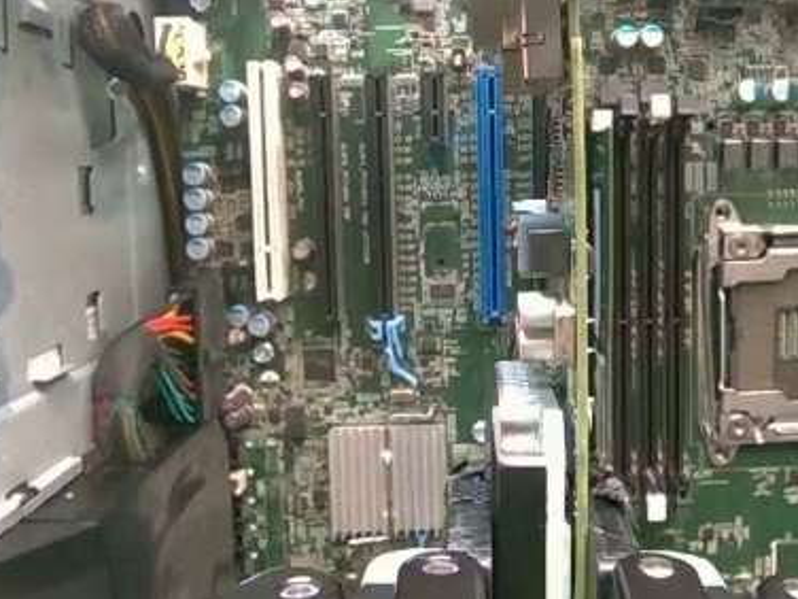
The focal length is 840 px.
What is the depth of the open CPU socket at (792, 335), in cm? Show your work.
True size ~ 8.4 cm
Opposite edges: (791, 227), (794, 443)
Size in the image = sqrt((794 - 791)**2 + (443 - 227)**2) = 216 px
Distance = focal length * true size / size in the image = 840 * 8.4 / 216 = 32.7 cm
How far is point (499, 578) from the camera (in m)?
0.12
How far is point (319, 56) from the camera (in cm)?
30.9
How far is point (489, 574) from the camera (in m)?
0.11
